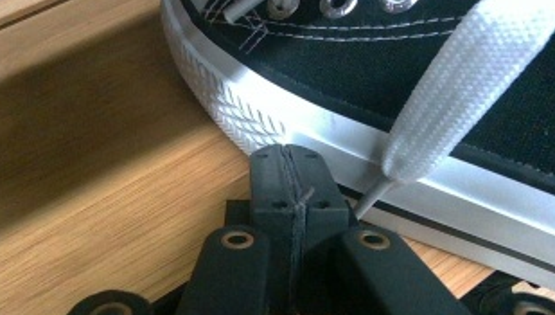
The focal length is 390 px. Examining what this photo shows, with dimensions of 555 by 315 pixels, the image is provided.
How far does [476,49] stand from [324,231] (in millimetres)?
46

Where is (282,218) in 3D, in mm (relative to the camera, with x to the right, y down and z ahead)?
(1, 12, 75)

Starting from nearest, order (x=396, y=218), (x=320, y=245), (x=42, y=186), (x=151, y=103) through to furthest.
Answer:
1. (x=320, y=245)
2. (x=396, y=218)
3. (x=42, y=186)
4. (x=151, y=103)

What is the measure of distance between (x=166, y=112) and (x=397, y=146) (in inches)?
3.45

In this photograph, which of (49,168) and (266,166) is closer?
(266,166)

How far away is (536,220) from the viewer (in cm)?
9.3

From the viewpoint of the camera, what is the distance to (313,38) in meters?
0.114

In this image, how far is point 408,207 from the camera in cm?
10.4

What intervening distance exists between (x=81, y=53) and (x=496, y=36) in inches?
6.23

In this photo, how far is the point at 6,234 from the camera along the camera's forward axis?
0.382 ft

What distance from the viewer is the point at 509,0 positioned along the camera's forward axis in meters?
0.075

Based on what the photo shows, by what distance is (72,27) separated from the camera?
177 mm

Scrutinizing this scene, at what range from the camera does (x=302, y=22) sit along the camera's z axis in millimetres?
117

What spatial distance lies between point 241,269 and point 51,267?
0.079 m

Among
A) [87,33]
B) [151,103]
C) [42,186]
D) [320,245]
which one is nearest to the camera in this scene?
[320,245]

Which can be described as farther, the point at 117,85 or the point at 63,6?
the point at 63,6

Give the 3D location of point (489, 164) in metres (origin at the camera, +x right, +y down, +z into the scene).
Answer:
(0.049, 0.002, 0.095)

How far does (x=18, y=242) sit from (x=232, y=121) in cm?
7.7

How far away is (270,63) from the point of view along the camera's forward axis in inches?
4.48

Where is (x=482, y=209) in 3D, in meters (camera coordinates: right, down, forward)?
(0.049, 0.013, 0.098)

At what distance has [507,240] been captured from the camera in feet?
0.327

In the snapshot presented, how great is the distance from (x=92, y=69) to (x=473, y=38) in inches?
5.63

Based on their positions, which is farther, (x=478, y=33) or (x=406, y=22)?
(x=406, y=22)
